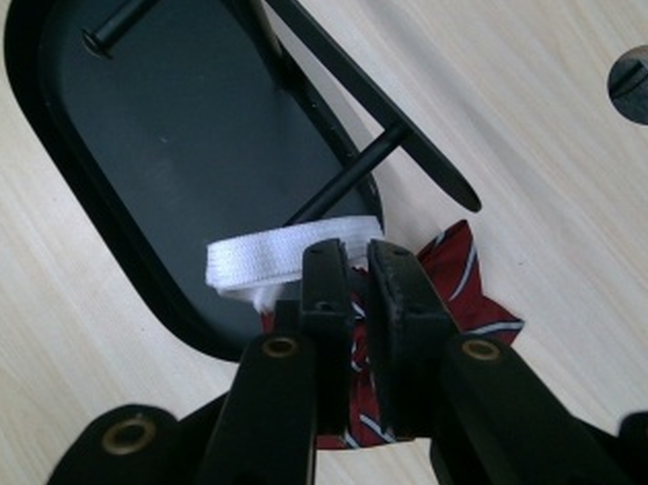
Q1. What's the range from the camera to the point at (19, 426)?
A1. Roughly 29 cm.

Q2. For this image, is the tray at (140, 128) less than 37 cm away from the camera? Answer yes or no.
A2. yes

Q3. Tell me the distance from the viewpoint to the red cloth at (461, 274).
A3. Its depth is about 25 cm.

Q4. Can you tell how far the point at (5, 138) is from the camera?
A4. Its depth is about 30 cm.

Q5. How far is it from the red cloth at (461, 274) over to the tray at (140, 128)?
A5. The distance is about 22 cm.

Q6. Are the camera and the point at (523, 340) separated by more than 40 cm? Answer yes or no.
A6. no

